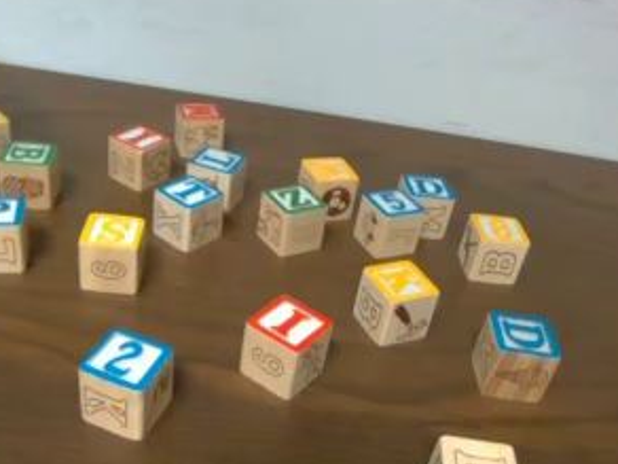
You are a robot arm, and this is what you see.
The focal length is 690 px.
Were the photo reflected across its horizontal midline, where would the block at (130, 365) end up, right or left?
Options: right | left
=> left
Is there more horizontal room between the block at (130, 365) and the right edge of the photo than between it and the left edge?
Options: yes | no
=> yes
